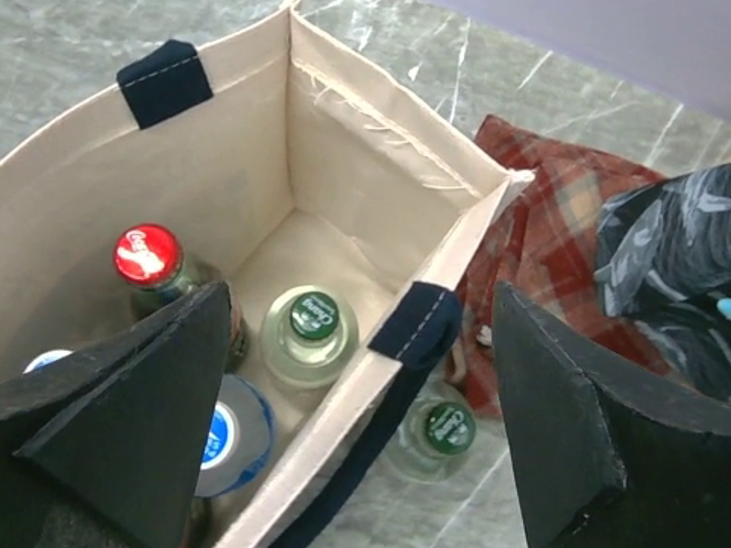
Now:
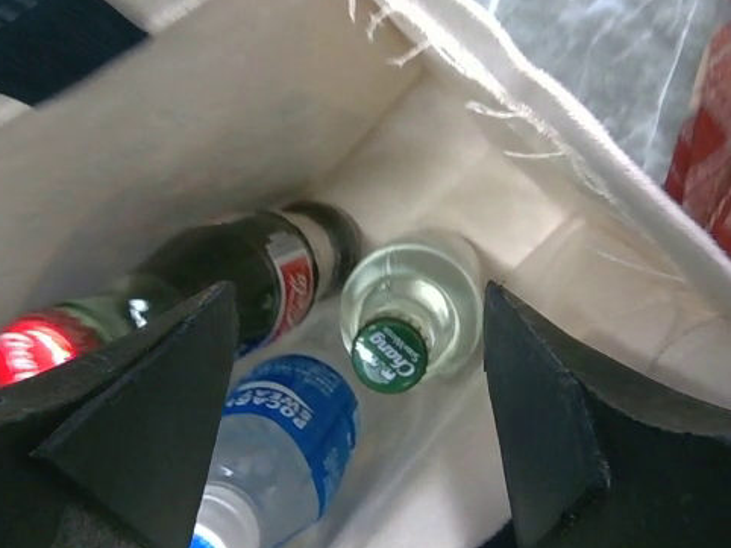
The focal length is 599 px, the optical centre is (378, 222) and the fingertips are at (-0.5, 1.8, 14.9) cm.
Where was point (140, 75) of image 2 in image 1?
[194, 123]
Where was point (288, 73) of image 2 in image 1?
[247, 152]
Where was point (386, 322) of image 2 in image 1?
[312, 293]
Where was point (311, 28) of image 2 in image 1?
[267, 120]
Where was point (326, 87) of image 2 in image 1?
[256, 178]
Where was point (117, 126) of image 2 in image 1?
[159, 163]
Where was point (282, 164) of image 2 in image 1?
[212, 245]
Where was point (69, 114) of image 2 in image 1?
[146, 144]
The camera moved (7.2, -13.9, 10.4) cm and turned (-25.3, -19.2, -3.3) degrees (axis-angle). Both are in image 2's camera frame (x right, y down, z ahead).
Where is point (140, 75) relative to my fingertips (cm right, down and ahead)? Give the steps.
Same point in image 1: (194, 123)
Lens distortion: small
Corrected for the turn = (194, 123) rotated by (25.3, 19.2, 3.3) degrees = (404, -188)
Disparity in x = 404 - 140 = 264 px
Pixels from centre = 404 - 378 = 26 px
Depth = (focal length * move right - pixels from centre * move ahead) / disparity = (599 * 7.2 - 26 * 10.4) / 264 = (4312.8 - 270.4) / 264 = 4042.4 / 264 = 15.3 cm
Right of the camera = (x - centre x) * depth / focal length = (140 - 378) * 15.3 / 599 = -6.1 cm
Down from the camera = (y - centre y) * depth / focal length = (75 - 222) * 15.3 / 599 = -3.8 cm
From the fingertips = (right, down, depth) - fingertips = (-6.1, -3.8, 15.3) - (-0.5, 1.8, 14.9) = (-5.6, -5.6, 0.4) cm
Is that point where the fingertips would close? no
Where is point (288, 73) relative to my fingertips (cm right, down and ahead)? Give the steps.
Same point in image 1: (247, 152)
Lens distortion: small
Corrected for the turn = (247, 152) rotated by (25.3, 19.2, 3.3) degrees = (462, -153)
Disparity in y = -153 - 73 = -226 px
Pixels from centre = -153 - 222 = -375 px
Depth = (focal length * move down - pixels from centre * move ahead) / disparity = (599 * (-13.9) - (-375) * 10.4) / (-226) = (-8326.1 - (-3900)) / (-226) = -4426.1 / (-226) = 19.6 cm
Right of the camera = (x - centre x) * depth / focal length = (288 - 378) * 19.6 / 599 = -2.9 cm
Down from the camera = (y - centre y) * depth / focal length = (73 - 222) * 19.6 / 599 = -4.9 cm
From the fingertips = (right, down, depth) - fingertips = (-2.9, -4.9, 19.6) - (-0.5, 1.8, 14.9) = (-2.4, -6.7, 4.7) cm
Is that point where the fingertips would close? no
